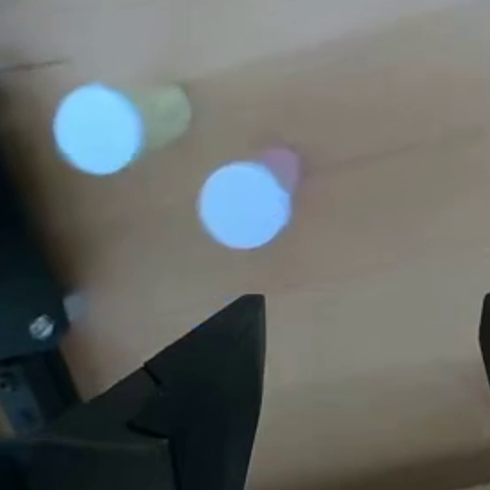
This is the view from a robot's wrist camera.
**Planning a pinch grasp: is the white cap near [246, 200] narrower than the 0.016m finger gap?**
nope

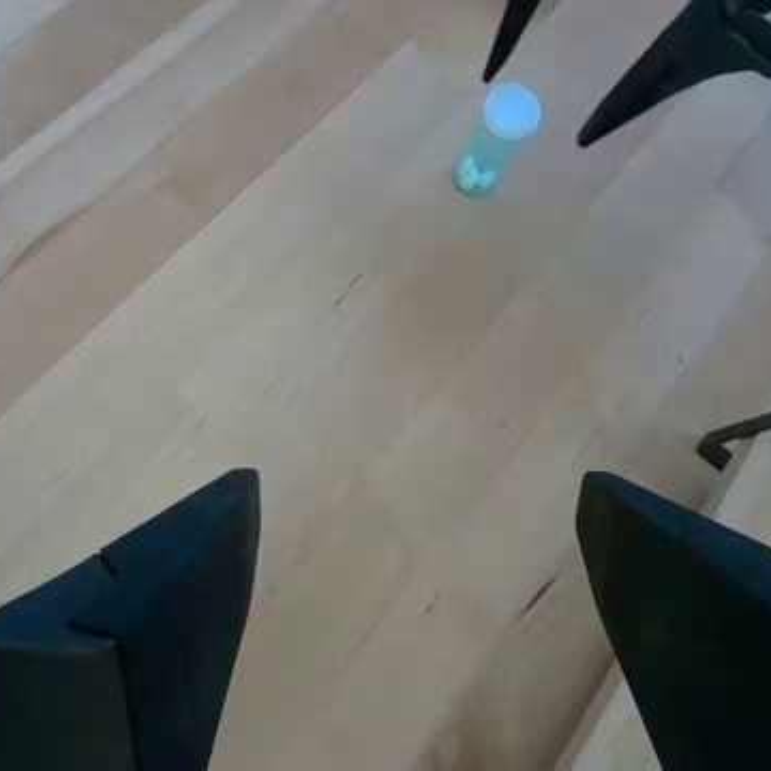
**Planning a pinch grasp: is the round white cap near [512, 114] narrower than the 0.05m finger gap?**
yep

